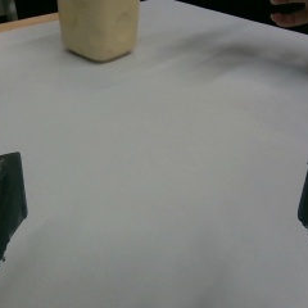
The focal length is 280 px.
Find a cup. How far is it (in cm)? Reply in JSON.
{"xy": [99, 26], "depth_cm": 32.6}
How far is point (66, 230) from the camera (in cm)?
17.3
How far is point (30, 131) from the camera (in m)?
0.245
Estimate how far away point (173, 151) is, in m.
0.239
